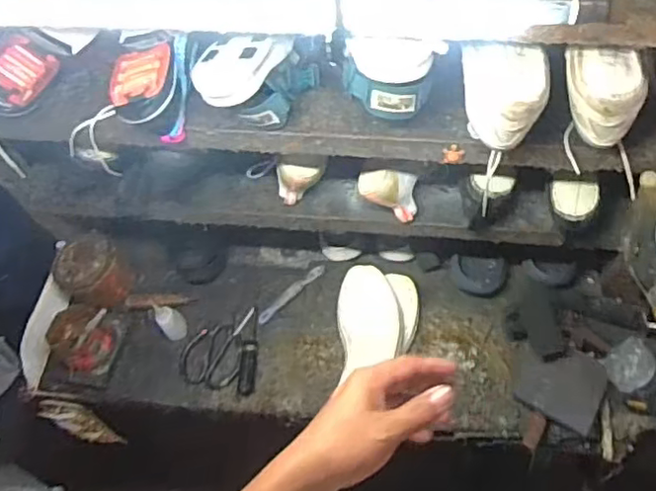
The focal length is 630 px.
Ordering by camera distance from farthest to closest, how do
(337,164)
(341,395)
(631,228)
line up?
(337,164), (631,228), (341,395)

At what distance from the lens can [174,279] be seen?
114.2 centimetres

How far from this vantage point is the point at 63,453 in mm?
1592

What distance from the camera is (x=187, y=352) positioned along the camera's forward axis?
3.567 ft

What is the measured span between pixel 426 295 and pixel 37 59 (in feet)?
2.200

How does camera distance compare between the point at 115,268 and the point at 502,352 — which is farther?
the point at 115,268

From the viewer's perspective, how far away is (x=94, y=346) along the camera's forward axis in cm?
108.7

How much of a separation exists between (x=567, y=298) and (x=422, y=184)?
1.128ft

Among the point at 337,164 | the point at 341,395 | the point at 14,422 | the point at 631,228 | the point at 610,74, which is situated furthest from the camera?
the point at 14,422

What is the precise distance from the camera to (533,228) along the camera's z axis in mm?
903

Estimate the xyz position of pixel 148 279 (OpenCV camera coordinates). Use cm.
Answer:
(-30.5, 5.3, 113.7)

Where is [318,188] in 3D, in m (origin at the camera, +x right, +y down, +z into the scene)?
(-0.011, -0.091, 0.964)

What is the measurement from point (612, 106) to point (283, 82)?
0.372m

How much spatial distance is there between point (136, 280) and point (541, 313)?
685 millimetres

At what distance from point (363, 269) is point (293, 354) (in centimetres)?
18.0

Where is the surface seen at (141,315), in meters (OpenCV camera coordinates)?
(-0.316, 0.115, 1.141)

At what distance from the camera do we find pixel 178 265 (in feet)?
3.747

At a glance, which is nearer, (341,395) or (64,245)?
(341,395)

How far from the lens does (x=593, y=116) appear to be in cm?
62.2

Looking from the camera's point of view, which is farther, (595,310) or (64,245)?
(64,245)

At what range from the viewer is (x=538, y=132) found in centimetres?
72.2

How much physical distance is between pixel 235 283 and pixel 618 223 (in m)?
0.652

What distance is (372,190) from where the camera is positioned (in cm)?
87.2
